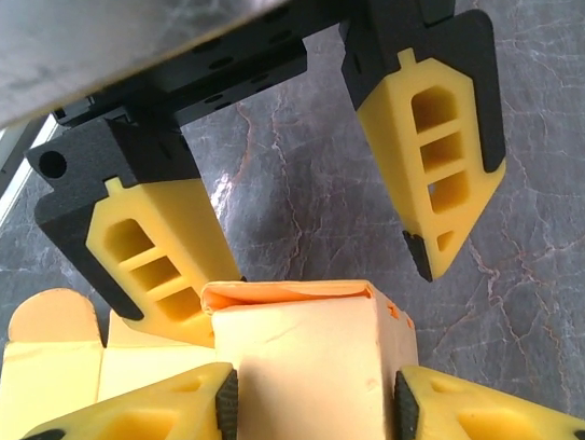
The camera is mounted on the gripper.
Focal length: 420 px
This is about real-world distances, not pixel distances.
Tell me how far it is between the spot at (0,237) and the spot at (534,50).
29.8 cm

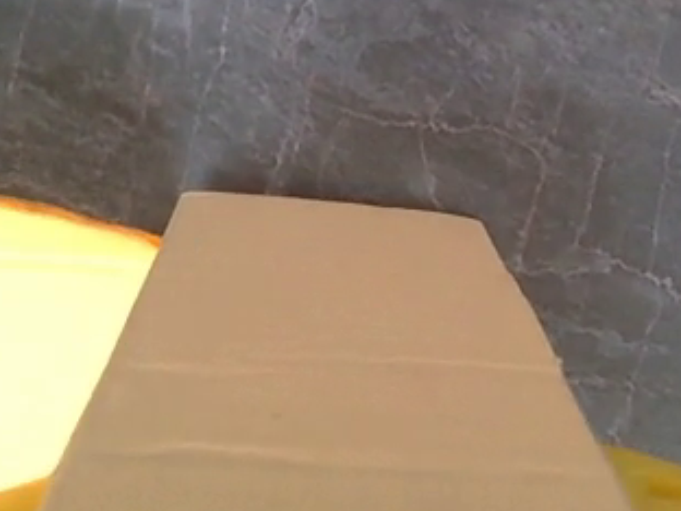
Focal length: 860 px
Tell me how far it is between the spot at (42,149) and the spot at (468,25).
6.0 cm

